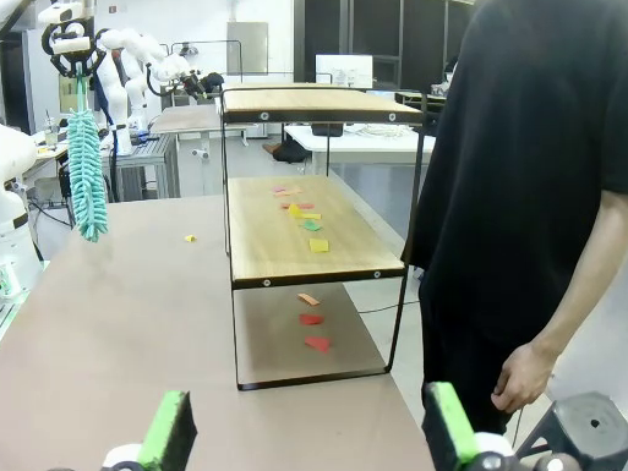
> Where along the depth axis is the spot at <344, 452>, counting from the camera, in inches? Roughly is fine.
17
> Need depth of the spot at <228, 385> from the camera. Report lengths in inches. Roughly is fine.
21
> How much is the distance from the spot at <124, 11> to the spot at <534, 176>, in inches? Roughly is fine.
251
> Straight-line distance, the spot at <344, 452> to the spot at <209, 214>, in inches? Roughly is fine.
32
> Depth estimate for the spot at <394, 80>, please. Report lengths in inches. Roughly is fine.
310
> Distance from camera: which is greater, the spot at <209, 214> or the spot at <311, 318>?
spot at <209, 214>
